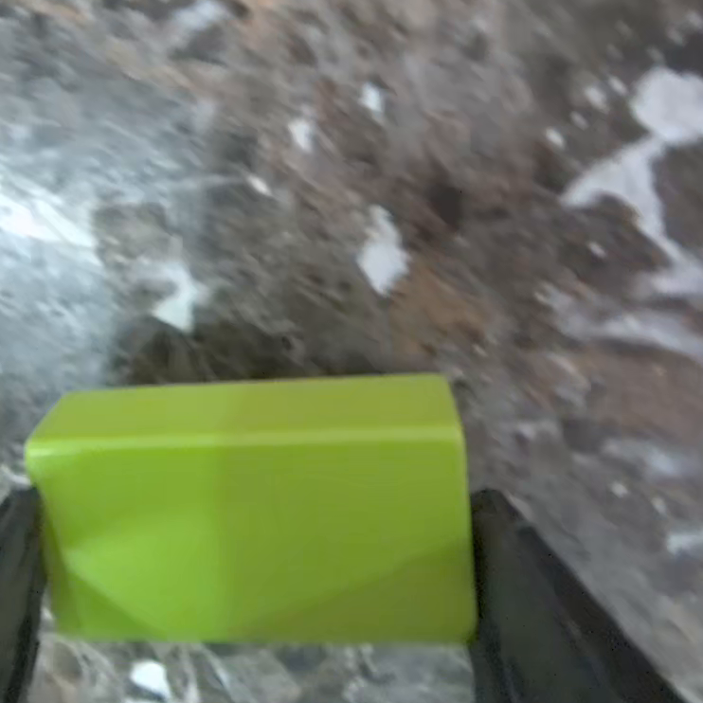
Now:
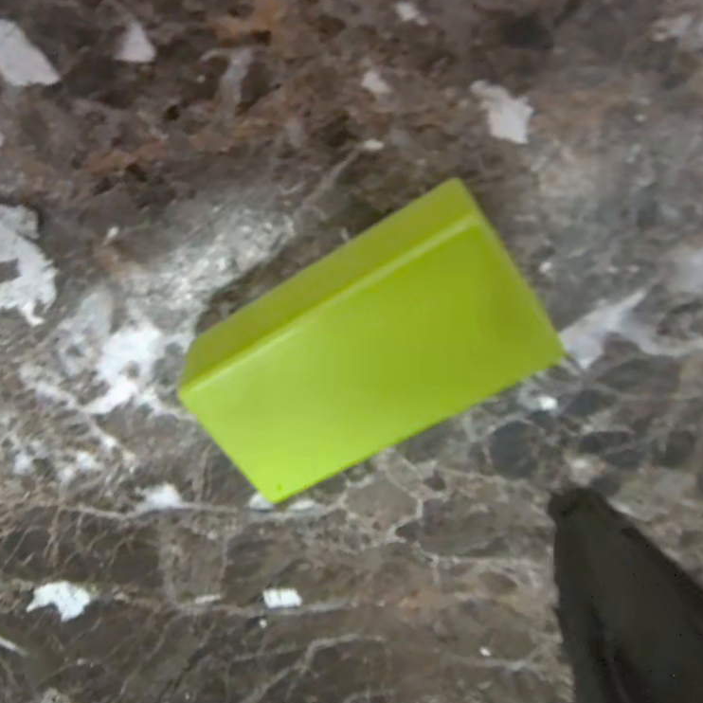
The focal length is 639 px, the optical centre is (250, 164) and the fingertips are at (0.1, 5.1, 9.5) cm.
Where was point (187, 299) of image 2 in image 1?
out of view
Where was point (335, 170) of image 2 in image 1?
[212, 179]
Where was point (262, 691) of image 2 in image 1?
out of view
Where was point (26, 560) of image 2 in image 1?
out of view
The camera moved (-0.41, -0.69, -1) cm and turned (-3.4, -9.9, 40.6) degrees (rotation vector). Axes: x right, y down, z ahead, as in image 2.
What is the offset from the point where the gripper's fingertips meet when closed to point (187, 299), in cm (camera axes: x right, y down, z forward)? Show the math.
Match in image 1: out of view, so can't triangulate
Estimated depth ≈ 12.5 cm
Right of the camera = (x − centre x) × depth ÷ focal length = (187 − 250) × 12.5 ÷ 639 = -1.2 cm
Down from the camera = (y − centre y) × depth ÷ focal length = (299 − 164) × 12.5 ÷ 639 = 2.6 cm
From the fingertips = (right, down, depth) − fingertips = (-1.2, 2.6, 12.5) − (0.1, 5.1, 9.5) = (-1.3, -2.5, 3.0) cm
Between the fingers? no
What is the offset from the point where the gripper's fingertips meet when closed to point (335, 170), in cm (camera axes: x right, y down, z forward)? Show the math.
Match in image 1: (212, 179)
Lens distortion: small
Corrected for the turn = (212, 179) rotated by (3.4, 9.9, -40.6) degrees = (320, 128)
Shift in y = 128 − 170 = -42 px
Pixels from centre = 128 − 164 = -36 px
Depth = (focal length × move down − pixels from centre × move ahead) ÷ shift = (639 × (-0.69) − (-36) × (-1)) ÷ (-42) = (-440.91 − 36) ÷ (-42) = -476.91 ÷ (-42) = 11.4 cm
Right of the camera = (x − centre x) × depth ÷ focal length = (335 − 250) × 11.4 ÷ 639 = 1.5 cm
Down from the camera = (y − centre y) × depth ÷ focal length = (170 − 164) × 11.4 ÷ 639 = 0.1 cm
From the fingertips = (right, down, depth) − fingertips = (1.5, 0.1, 11.4) − (0.1, 5.1, 9.5) = (1.4, -5.0, 1.9) cm
Between the fingers? no
